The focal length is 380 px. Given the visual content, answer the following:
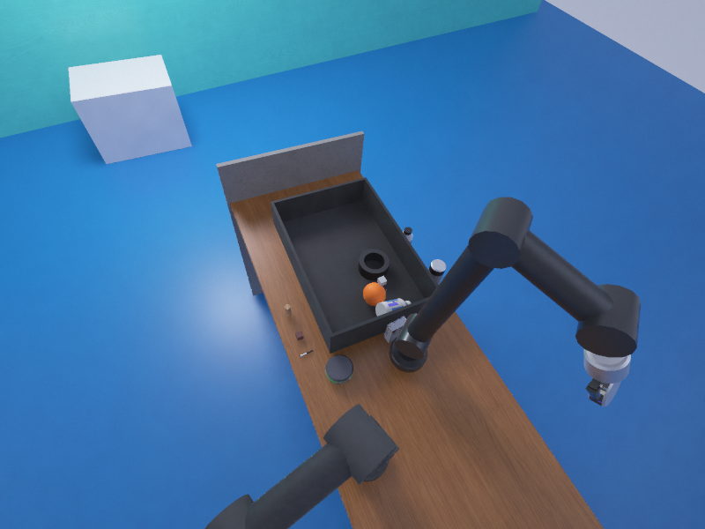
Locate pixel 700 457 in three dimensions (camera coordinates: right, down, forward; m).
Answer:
(1.641, 0.909, 1.807)

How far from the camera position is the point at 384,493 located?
1009 mm

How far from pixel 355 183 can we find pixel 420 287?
50.1cm

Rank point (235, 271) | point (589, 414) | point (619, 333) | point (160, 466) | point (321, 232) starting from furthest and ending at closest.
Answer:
point (235, 271)
point (589, 414)
point (160, 466)
point (321, 232)
point (619, 333)

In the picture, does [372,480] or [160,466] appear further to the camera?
[160,466]

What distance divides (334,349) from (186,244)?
154.1 cm

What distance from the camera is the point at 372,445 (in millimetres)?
664

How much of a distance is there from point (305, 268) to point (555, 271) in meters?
0.913

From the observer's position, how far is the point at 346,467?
66.8cm

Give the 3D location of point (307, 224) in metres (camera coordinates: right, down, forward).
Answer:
(-0.183, -0.162, 1.542)

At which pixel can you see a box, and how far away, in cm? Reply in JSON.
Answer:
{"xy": [394, 329], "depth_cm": 119.9}

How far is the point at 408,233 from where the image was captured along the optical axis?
4.645ft

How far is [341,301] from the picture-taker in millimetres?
1340

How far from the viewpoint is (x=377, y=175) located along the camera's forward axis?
2838 mm

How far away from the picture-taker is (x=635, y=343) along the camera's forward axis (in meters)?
0.644

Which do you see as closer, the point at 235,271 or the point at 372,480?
the point at 372,480

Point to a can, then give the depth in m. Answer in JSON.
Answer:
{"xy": [339, 369], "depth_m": 1.162}

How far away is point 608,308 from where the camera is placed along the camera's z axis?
2.195ft

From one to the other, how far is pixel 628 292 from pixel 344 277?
0.887m
